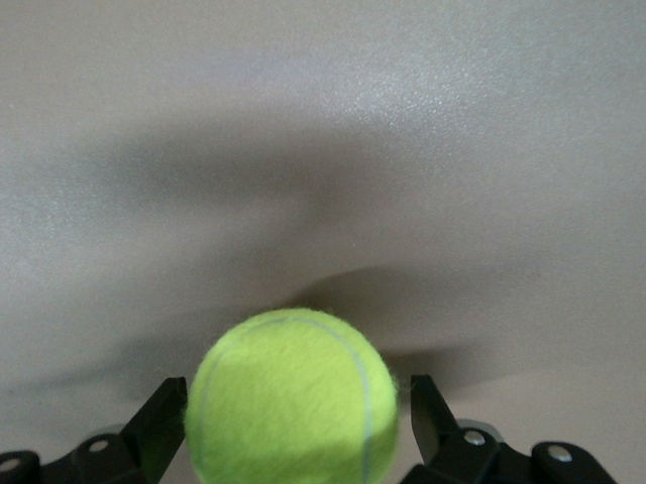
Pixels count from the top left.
Out of the point at [50, 326] and the point at [107, 15], which is closer in? Of the point at [50, 326] and the point at [107, 15], the one in front from the camera's view is the point at [107, 15].
I need to know: is the point at [68, 301] nearer the camera than the point at [244, 49] is? no
Work out how far the point at [475, 283] is from the camera's viewpoint. I need it in m. The range from the camera to the point at [475, 283] is 0.139m.
Along the viewing direction, how far away is the point at [352, 154]? I need it in m. The point at [352, 154] appears at a camera distance of 0.129m.
